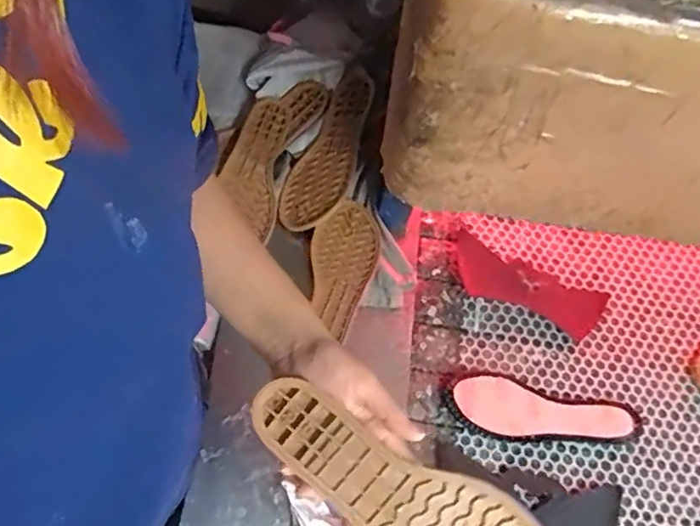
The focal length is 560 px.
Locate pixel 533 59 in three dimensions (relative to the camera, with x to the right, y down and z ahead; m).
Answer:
(0.145, -0.161, 0.502)

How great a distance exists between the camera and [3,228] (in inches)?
7.72

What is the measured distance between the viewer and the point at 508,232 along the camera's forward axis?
2.692 ft

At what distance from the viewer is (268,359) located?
16.96 inches

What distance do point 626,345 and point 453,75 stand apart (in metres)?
0.46

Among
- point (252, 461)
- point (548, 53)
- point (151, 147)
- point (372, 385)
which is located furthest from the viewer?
point (252, 461)

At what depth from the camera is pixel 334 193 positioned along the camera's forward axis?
0.75 meters

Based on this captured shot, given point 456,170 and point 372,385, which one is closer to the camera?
point 372,385

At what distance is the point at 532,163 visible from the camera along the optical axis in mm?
603

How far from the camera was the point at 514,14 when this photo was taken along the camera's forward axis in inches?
18.65

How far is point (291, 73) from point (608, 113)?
0.45m

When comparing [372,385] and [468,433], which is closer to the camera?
[372,385]

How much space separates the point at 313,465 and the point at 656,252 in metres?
0.65

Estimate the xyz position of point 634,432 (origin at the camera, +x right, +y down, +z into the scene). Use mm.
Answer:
(344, 212, 708)

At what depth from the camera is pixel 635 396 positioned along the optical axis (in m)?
0.74

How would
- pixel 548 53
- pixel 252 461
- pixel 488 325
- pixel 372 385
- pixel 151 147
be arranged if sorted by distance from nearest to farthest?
pixel 151 147 → pixel 372 385 → pixel 548 53 → pixel 252 461 → pixel 488 325

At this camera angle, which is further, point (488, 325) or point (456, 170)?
point (488, 325)

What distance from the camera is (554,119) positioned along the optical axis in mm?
555

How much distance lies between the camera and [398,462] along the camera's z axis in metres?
0.40

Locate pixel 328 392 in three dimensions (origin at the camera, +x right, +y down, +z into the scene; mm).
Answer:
(-17, 95, 399)

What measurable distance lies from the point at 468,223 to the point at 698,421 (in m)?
0.38

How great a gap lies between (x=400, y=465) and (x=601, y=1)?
369mm

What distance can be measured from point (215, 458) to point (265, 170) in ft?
1.24
